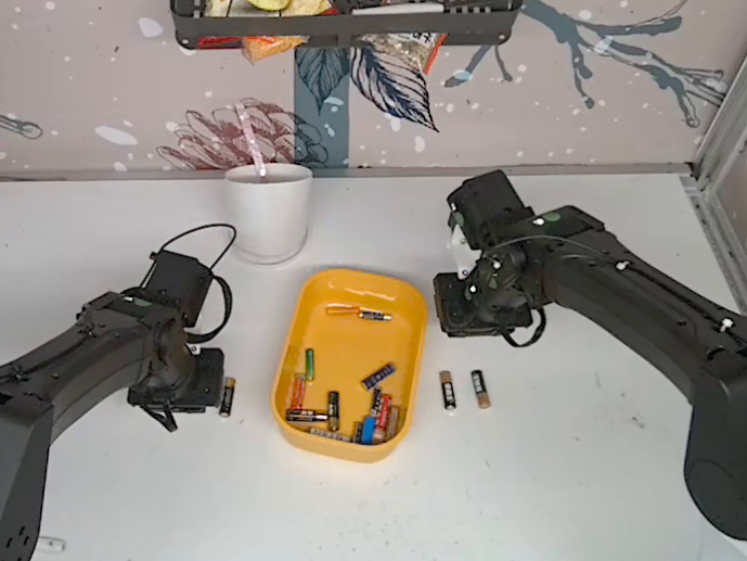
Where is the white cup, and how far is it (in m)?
(266, 207), 1.041 m
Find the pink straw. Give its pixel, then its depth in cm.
(245, 122), 109.4 cm
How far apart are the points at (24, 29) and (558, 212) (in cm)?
77.1
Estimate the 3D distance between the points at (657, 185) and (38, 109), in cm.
96.2
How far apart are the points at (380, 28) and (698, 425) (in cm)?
55.9
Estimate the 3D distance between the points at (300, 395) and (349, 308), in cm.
15.0
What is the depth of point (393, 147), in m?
1.255
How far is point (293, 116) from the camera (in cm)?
122.7
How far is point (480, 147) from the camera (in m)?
1.257
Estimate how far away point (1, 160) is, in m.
1.265
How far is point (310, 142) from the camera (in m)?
1.252
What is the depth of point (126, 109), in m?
1.210
